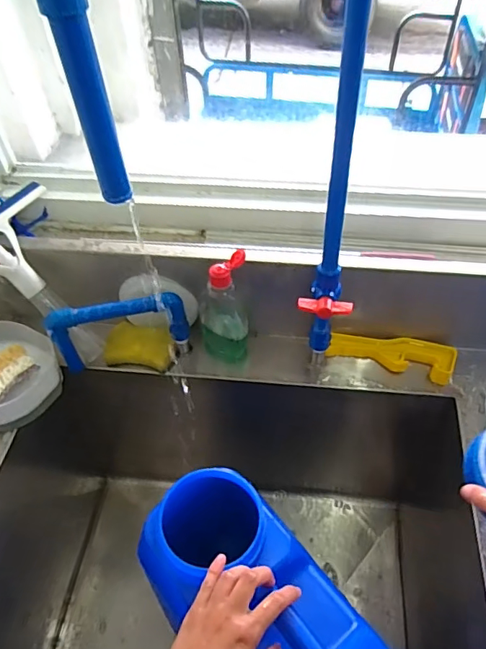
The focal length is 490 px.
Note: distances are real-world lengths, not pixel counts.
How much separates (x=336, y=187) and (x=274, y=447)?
1.897 ft

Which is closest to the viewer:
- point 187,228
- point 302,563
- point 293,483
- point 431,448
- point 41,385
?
point 302,563

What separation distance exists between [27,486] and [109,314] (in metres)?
0.284

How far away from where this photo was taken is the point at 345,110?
0.463 metres

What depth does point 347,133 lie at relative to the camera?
0.480 meters

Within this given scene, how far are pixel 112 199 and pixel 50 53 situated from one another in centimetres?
62.9

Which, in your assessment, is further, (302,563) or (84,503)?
(84,503)

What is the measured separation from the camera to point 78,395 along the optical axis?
821 millimetres

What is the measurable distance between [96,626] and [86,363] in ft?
1.508

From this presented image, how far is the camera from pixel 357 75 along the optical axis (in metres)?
0.440

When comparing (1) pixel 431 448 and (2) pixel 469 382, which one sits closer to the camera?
(2) pixel 469 382

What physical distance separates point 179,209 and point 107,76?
0.337m

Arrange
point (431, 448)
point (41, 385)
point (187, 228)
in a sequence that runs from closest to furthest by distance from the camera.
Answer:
point (41, 385) → point (187, 228) → point (431, 448)

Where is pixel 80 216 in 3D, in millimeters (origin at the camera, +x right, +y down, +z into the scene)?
(-239, -155, 757)

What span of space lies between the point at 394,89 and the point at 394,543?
2.057 m

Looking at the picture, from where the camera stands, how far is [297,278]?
0.676 m

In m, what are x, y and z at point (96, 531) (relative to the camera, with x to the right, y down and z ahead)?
(-0.281, 0.401, 0.925)

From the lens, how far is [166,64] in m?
1.003

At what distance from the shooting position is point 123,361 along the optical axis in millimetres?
717

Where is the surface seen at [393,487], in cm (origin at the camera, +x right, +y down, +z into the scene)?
(30.7, 33.3, 95.9)

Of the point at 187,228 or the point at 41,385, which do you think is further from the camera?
the point at 187,228

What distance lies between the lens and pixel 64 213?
2.468 ft

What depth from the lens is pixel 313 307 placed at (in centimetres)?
60.0
